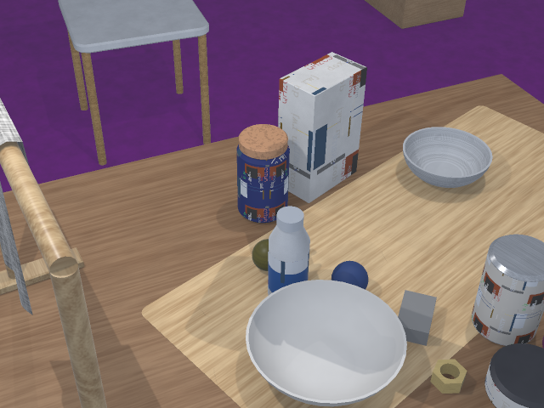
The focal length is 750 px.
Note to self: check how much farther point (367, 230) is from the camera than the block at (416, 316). Looks like 148 millimetres.
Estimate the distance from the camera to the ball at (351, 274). About 878 millimetres.
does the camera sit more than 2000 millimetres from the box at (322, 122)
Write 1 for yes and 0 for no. 0
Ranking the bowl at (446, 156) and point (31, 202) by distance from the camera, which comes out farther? The bowl at (446, 156) is more distant.
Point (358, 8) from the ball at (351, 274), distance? ~2978 millimetres
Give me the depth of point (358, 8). I'd estimate 3653 millimetres.
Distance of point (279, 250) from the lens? Approximately 841 millimetres.
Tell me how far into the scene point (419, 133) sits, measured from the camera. I'd estimate 1118 millimetres.
